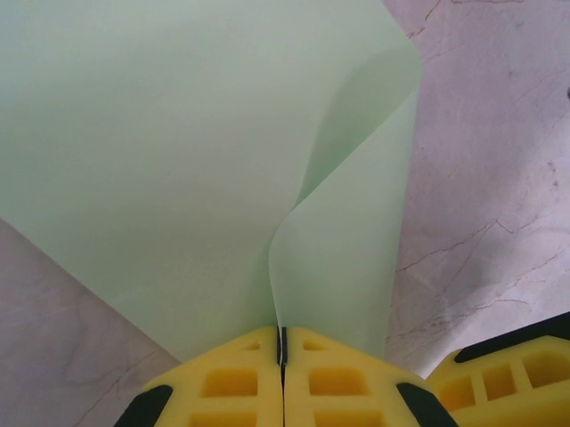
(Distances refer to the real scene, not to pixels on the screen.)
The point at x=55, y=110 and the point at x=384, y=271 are ten centimetres apart.
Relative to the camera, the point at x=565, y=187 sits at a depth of seventeen centimetres.
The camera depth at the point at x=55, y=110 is six centimetres.
